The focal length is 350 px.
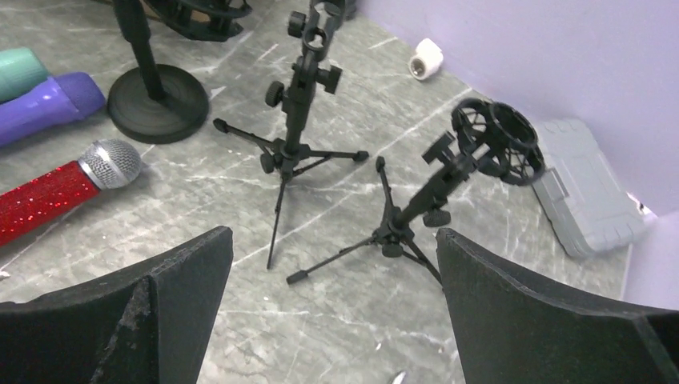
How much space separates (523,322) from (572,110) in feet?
1.87

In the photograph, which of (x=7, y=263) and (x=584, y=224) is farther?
(x=584, y=224)

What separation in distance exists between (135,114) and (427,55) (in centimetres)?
40.9

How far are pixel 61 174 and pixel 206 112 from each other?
163mm

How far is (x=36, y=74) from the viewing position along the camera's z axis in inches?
14.61

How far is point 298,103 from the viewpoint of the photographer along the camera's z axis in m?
0.28

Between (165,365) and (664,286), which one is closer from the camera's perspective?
(165,365)

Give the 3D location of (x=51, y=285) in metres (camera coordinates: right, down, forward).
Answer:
(-0.275, 0.089, 0.321)

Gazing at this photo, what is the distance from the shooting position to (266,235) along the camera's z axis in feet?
1.28

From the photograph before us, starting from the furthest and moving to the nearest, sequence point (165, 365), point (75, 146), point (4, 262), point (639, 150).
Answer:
1. point (639, 150)
2. point (75, 146)
3. point (4, 262)
4. point (165, 365)

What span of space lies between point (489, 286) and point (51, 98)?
44.2cm

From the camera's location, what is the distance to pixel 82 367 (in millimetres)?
67

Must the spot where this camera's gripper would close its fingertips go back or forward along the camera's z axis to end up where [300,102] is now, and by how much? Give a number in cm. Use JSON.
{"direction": "forward", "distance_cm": 12.6}

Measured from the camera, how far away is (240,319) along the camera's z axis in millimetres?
348

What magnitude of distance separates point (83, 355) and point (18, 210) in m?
0.35

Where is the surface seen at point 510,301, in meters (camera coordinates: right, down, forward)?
(0.038, 0.026, 0.081)

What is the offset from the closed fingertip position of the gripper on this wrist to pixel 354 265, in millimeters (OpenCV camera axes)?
(16, 67, 251)

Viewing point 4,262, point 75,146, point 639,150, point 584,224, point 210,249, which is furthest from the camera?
point 639,150

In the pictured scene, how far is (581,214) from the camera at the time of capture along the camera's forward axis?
1.493 ft

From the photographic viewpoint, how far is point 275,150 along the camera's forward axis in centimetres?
36.0

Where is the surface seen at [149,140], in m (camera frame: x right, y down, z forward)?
(-0.225, -0.057, 0.396)

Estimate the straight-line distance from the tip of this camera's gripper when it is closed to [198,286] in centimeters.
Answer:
5.7

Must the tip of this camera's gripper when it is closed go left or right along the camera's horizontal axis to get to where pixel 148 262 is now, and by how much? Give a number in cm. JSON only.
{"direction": "left", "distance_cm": 5.3}

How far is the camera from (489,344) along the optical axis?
0.09 m

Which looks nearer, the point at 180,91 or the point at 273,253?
the point at 273,253

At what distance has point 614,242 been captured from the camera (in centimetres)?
45.0

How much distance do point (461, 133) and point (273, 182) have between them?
231mm
